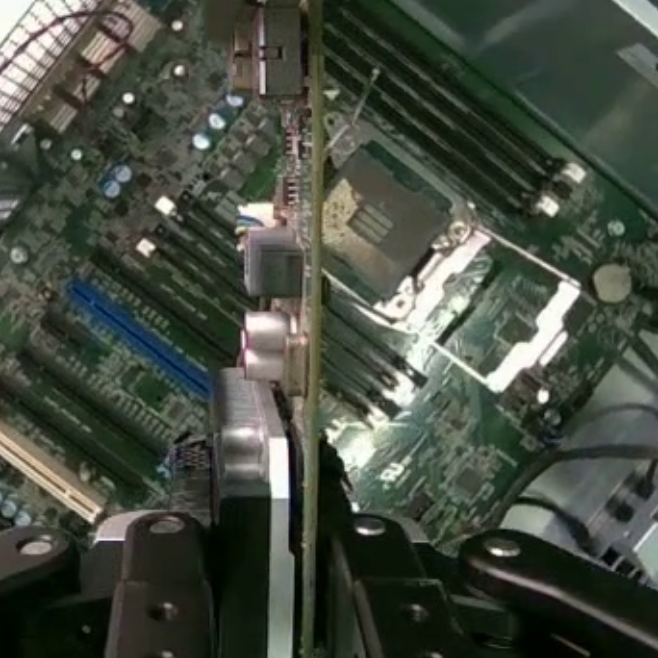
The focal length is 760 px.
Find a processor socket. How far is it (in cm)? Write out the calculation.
Pixel: (404, 224)
Edges: (333, 186), (421, 257)
Size in pixels = sqrt((421 - 333)^2 + (257 - 186)^2) = 113 px
Real size ≈ 5.6 cm
Depth = focal length * real size / size in pixels = 760 * 5.6 / 113 = 37.7 cm
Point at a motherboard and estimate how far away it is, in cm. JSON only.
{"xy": [83, 253], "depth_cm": 37.8}
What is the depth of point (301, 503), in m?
0.121
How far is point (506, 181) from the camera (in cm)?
37.4
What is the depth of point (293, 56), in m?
0.122
